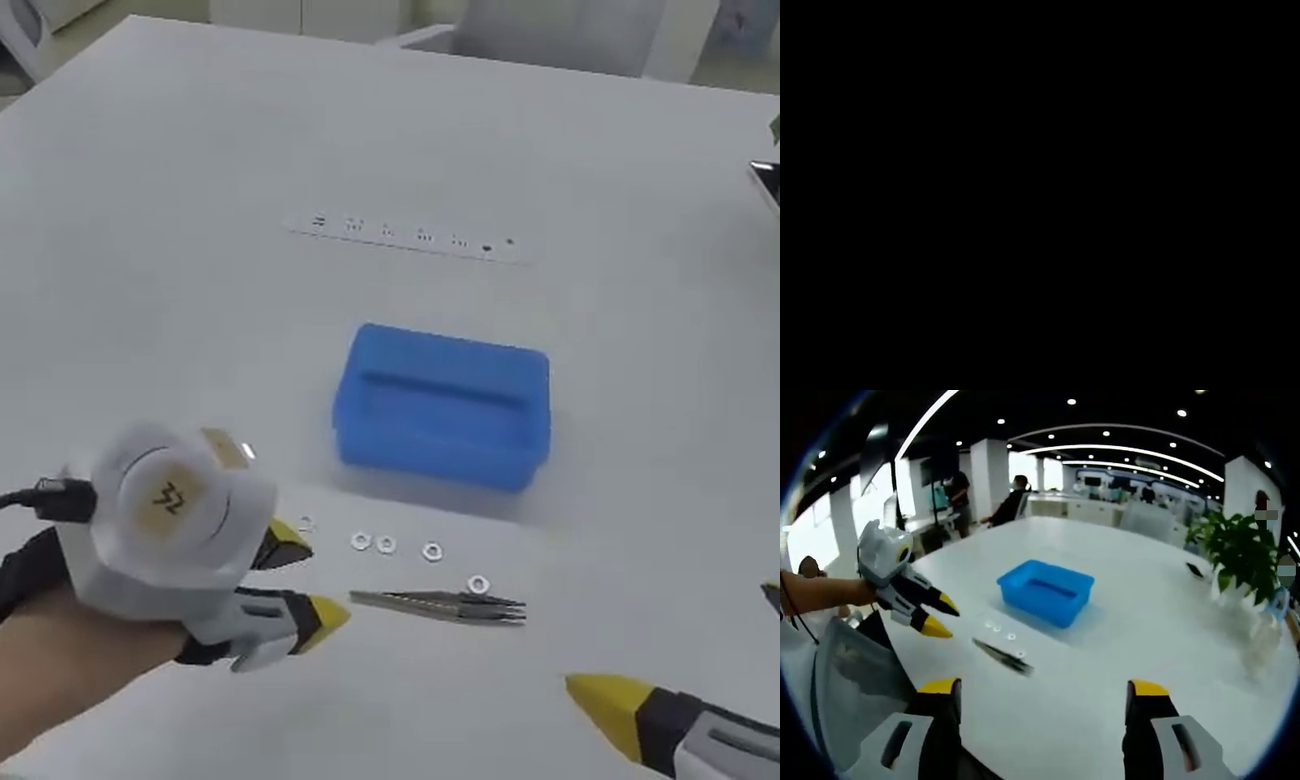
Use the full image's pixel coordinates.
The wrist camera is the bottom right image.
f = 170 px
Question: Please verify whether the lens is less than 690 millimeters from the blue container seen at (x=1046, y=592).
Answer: yes

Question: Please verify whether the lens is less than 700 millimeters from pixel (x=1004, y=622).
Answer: yes

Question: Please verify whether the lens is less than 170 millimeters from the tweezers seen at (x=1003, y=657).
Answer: no

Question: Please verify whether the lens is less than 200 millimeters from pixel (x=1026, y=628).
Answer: no

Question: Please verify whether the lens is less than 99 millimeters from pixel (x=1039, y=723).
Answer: no

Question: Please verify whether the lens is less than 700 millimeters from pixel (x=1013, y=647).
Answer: yes

